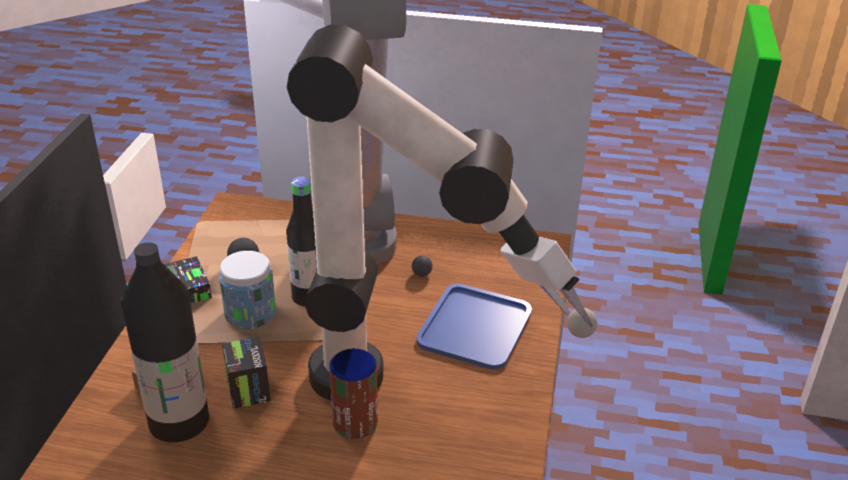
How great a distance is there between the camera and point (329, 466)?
4.348 ft

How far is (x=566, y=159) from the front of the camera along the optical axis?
2.006 meters

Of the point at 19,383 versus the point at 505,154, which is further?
the point at 19,383

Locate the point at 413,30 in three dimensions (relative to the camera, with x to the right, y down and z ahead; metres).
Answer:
(-0.021, -0.421, 1.904)

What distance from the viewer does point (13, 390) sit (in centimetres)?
171.3

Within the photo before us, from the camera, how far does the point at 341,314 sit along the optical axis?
1333 millimetres

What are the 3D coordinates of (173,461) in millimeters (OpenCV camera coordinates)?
(-351, 311, 1329)

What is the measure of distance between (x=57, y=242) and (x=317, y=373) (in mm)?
682

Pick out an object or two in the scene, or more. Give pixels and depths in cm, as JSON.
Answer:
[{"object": "ball", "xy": [422, 266], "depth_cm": 165.6}, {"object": "bottle", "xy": [164, 349], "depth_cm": 125.6}]

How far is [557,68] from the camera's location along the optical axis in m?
1.892

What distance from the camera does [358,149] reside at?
1219mm

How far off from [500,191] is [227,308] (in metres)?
0.574

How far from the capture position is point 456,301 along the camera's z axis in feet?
5.317

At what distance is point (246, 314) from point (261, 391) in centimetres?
16.7

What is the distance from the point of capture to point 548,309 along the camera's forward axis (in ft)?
5.287

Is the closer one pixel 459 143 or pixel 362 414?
pixel 459 143

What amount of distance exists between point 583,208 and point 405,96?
2.335 meters

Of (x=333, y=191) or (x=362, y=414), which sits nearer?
(x=333, y=191)
